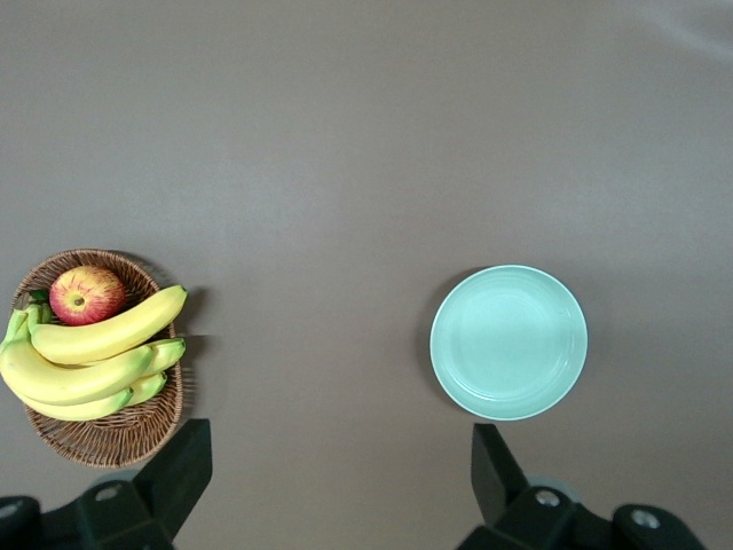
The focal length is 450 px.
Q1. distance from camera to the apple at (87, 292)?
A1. Approximately 50.0cm

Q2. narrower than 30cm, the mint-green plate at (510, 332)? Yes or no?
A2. Yes

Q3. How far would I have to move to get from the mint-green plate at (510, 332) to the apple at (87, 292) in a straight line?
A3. Approximately 51.0cm

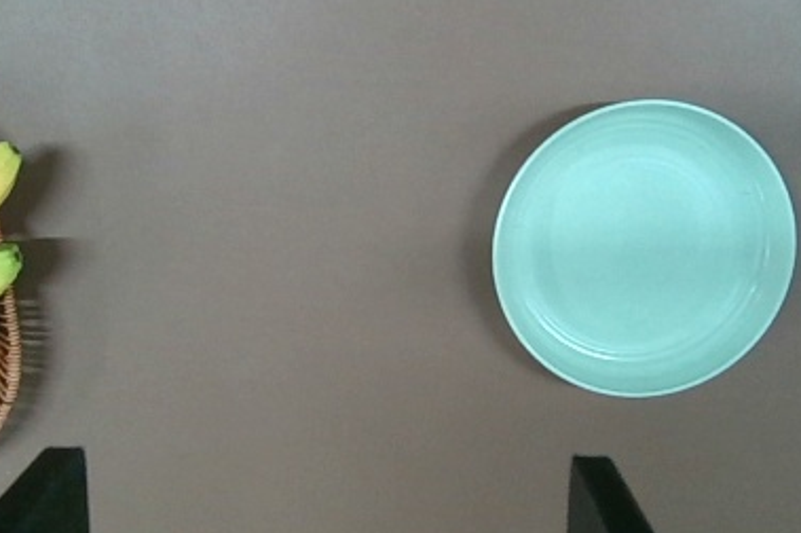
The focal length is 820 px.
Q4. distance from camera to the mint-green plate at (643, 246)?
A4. Approximately 55.2cm

